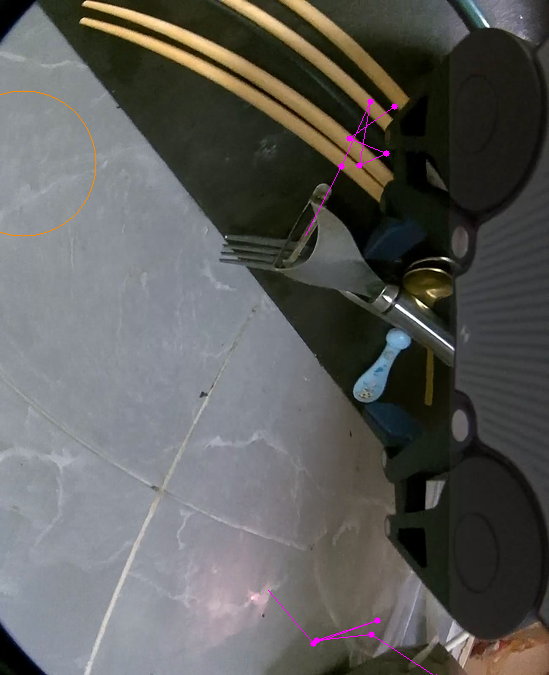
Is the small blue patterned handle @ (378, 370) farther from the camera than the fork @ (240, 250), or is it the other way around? small blue patterned handle
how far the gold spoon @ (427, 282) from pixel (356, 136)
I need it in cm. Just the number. 8.1
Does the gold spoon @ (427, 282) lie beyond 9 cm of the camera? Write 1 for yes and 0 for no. 1
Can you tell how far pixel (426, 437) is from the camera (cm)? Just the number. 6.7
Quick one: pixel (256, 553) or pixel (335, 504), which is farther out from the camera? pixel (335, 504)
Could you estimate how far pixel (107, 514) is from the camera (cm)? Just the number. 9.6
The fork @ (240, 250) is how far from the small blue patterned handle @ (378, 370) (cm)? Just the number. 13.2
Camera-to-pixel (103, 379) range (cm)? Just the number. 10.9
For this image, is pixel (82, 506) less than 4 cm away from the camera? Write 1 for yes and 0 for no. 0
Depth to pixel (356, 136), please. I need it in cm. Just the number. 12.0
